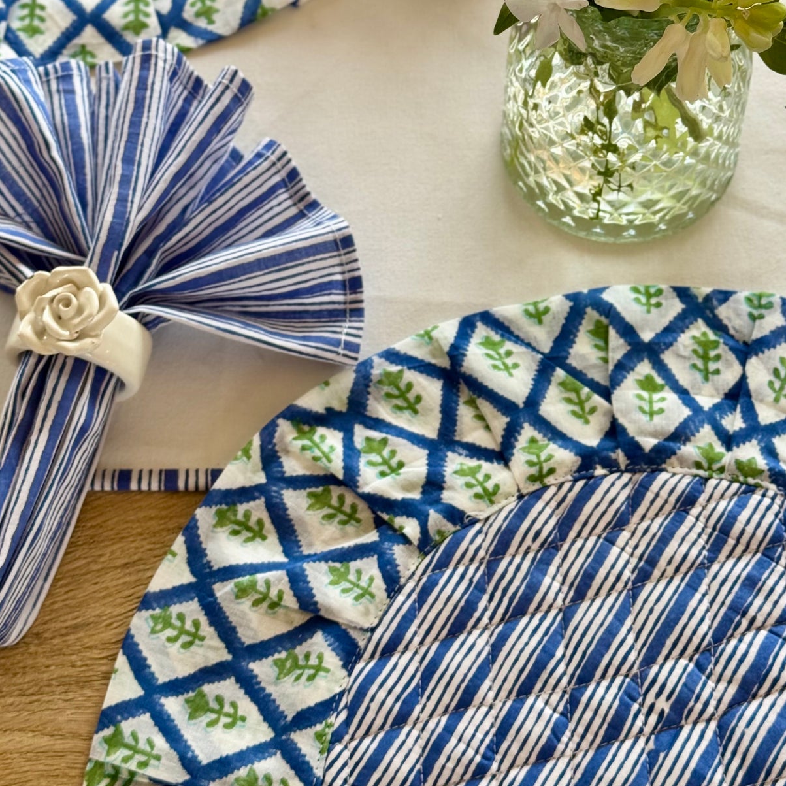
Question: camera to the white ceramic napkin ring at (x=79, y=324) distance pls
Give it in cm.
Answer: 68.6 cm

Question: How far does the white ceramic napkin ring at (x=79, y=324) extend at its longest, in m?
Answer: 0.056 m

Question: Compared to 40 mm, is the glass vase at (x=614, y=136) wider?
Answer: yes

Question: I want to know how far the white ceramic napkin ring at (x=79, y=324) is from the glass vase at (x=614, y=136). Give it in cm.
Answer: 21.4 cm

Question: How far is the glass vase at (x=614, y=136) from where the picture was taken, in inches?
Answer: 27.7 in

